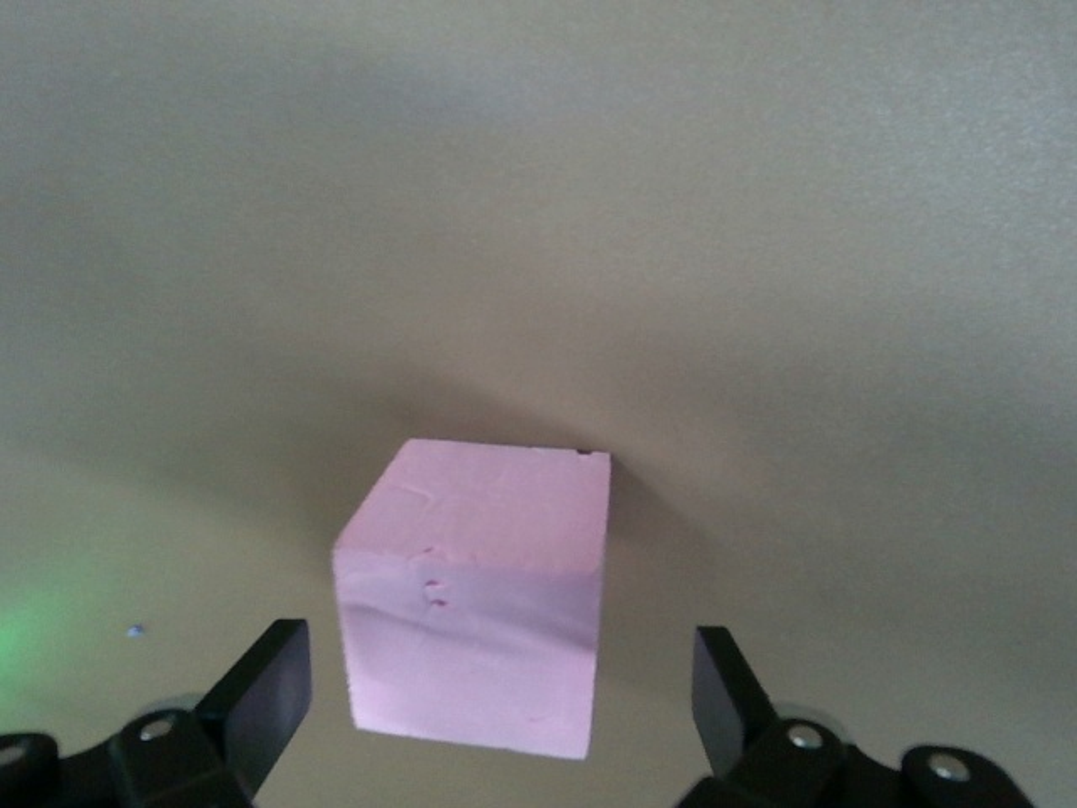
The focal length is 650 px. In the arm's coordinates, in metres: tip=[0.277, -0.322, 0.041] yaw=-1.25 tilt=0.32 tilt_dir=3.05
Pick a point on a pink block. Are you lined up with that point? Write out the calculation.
Pink block: at (477, 593)
Going straight down, the gripper lands at: (502, 657)
Offset right in the image ~ -0.003 m
Offset up in the image ~ 0.027 m
Image right, in the arm's axes = (cos(yaw), sin(yaw)) = (cos(-1.25), sin(-1.25)) = (0.315, -0.949)
Image up, in the arm's axes = (-sin(yaw), cos(yaw)) = (0.949, 0.315)
Move = offset right * image right + offset up * image up = -0.003 * (0.315, -0.949) + 0.027 * (0.949, 0.315) = (0.025, 0.011) m
New position = tip + move = (0.277, -0.322) + (0.025, 0.011) = (0.302, -0.311) m
Distance to move = sqrt(0.025**2 + 0.011**2) = 0.027 m
Lined up (within 0.02 m)? 0.027 >= 0.02, so no
